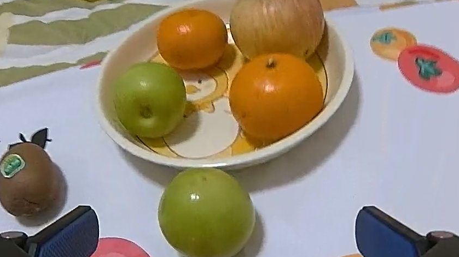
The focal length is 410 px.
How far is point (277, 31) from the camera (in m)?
0.286
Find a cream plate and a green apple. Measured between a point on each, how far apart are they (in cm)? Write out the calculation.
Cream plate: pixel (210, 138), depth ≈ 29.3 cm
Green apple: pixel (207, 212), depth ≈ 20.8 cm
Difference in the image plane ≈ 3.4 cm
Depth difference = 29.3 - 20.8 = 8.5 cm
Distance = sqrt(difference in the image plane^2 + depth difference^2) = sqrt(3.4^2 + 8.5^2) = 9.2 cm
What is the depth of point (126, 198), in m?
0.275
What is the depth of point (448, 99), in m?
0.287
